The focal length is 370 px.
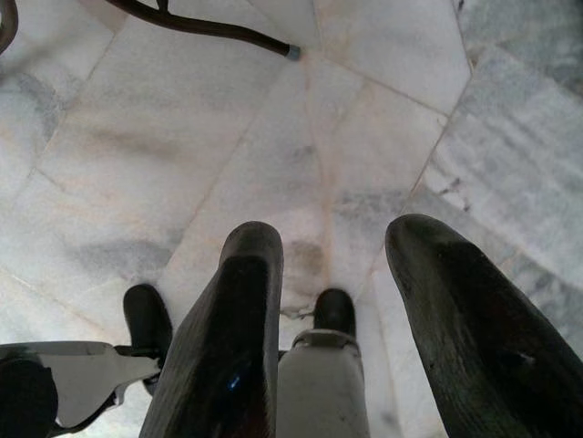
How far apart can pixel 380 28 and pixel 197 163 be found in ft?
1.396

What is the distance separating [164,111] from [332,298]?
459 mm

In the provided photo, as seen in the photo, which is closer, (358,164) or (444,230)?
(444,230)

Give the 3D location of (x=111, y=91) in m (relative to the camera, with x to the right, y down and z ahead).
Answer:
(-0.343, -0.235, 0.693)

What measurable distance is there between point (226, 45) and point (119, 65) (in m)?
0.210

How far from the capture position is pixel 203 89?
68.2cm

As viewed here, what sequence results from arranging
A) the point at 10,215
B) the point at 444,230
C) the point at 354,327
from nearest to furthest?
the point at 444,230 → the point at 354,327 → the point at 10,215

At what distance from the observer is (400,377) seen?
2.011 ft

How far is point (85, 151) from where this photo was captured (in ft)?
2.242

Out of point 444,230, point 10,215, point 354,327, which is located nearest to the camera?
point 444,230

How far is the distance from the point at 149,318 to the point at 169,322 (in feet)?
0.117

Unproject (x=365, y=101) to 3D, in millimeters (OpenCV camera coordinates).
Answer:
(136, -207, 666)

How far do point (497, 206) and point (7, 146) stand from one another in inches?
36.01

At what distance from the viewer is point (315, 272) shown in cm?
63.8

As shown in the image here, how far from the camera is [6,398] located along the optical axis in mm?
294

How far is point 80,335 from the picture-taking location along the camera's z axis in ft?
2.124

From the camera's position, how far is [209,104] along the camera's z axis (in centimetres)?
67.8

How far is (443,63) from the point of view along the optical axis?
671 millimetres

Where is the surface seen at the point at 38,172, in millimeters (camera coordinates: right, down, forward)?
(-477, -81, 684)

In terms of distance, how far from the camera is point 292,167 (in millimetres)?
658

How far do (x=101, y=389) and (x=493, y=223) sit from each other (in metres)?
0.643

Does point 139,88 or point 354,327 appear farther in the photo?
point 139,88
